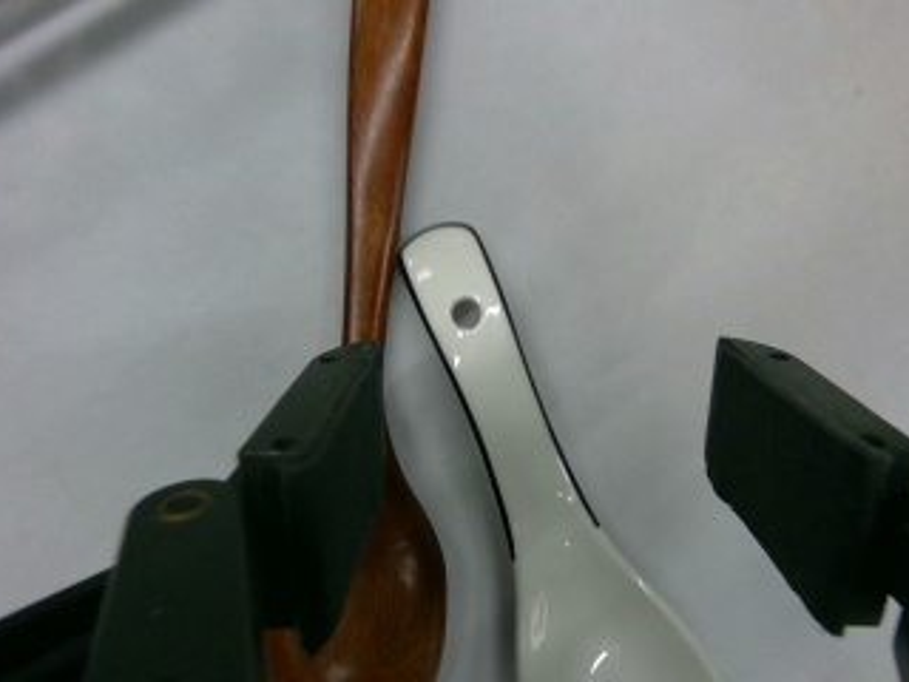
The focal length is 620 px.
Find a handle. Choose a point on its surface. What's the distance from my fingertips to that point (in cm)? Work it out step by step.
Where the fingertips would meet: pixel (549, 382), depth ≈ 11.4 cm
Handle: pixel (384, 92), depth ≈ 12.3 cm
Forward = object depth - fingertip depth = 12.3 - 11.4 = 0.9 cm
Right of the fingertips ≈ -3.2 cm
Down from the fingertips ≈ -5.7 cm
Distance = √(forward² + right² + down²) = √(0.9² + (-3.2)² + (-5.7)²) = 6.6 cm
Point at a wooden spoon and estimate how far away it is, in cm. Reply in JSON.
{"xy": [384, 643], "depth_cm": 10.7}
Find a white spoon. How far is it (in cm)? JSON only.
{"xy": [600, 629], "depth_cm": 13.4}
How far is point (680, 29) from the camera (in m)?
0.138
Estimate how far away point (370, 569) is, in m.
0.108
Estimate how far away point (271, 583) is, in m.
0.066
